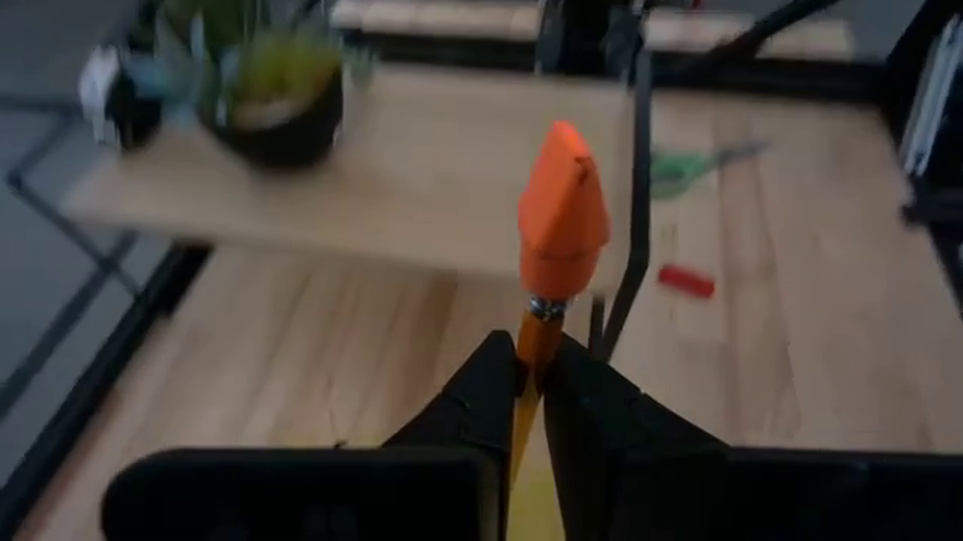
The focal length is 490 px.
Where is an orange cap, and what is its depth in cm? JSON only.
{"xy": [563, 217], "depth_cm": 6.7}
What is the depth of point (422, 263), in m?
0.30
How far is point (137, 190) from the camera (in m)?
0.35
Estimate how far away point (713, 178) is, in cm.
53.1
